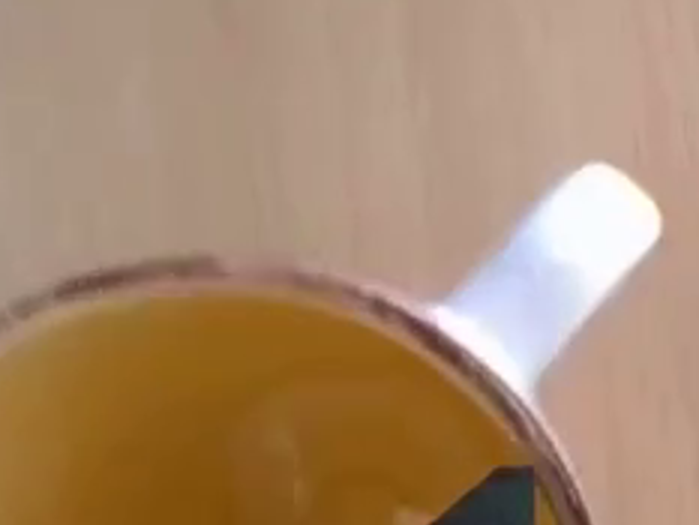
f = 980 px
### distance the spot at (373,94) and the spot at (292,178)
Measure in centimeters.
About 2.4 cm apart.

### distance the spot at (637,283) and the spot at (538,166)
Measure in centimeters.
About 3.2 cm apart.

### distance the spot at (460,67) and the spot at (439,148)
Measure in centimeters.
About 1.7 cm apart.

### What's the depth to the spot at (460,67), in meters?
I'd say 0.209 m.

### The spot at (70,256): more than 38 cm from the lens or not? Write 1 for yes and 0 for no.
0

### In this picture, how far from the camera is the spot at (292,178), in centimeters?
Somewhere near 21.4 cm.

